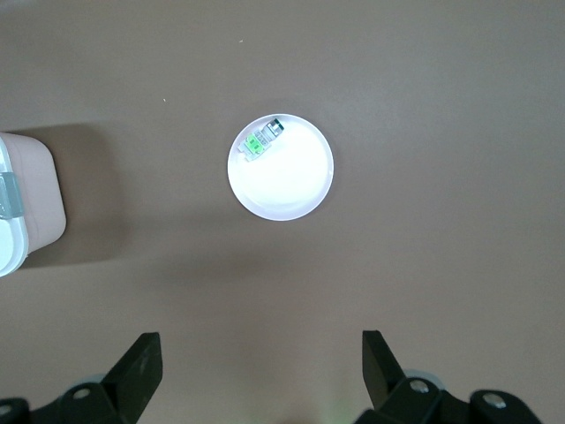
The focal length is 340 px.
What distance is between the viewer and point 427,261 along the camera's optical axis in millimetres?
631

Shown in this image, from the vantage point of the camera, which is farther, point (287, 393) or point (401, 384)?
point (287, 393)

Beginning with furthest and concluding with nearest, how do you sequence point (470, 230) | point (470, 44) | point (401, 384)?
1. point (470, 230)
2. point (470, 44)
3. point (401, 384)

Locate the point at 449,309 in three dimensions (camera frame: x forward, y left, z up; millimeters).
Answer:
(645, -314, -183)

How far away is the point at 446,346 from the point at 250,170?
19.91 inches

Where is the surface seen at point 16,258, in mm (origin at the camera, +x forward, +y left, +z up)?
(496, 393, -66)

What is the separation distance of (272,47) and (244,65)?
0.187 feet

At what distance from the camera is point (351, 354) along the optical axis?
66.8 centimetres

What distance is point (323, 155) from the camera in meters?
0.601

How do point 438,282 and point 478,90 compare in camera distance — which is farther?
point 438,282

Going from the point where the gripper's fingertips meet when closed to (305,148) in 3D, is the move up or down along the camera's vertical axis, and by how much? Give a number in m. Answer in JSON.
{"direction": "up", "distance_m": 0.173}

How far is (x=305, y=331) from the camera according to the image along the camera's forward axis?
663 millimetres

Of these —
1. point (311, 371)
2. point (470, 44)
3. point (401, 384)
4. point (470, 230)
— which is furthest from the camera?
point (311, 371)

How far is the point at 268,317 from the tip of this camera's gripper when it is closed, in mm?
517

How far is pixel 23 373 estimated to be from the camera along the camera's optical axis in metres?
0.702

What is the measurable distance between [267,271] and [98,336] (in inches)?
14.62

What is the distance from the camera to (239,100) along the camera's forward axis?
0.595 meters

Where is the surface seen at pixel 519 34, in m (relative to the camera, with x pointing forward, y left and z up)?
(0.561, -0.389, 0.297)

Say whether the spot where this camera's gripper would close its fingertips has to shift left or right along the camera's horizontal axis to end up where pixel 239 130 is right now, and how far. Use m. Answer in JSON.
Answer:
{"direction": "left", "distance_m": 0.068}

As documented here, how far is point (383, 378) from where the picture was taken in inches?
4.56

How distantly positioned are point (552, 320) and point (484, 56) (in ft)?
1.649

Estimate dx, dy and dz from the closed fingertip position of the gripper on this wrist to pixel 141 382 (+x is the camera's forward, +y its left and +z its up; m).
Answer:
(-0.035, 0.043, -0.004)

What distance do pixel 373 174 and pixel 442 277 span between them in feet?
0.772

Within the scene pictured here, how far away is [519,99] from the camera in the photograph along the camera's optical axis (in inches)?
22.73

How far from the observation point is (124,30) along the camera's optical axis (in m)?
0.582

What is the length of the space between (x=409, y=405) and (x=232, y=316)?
602 millimetres
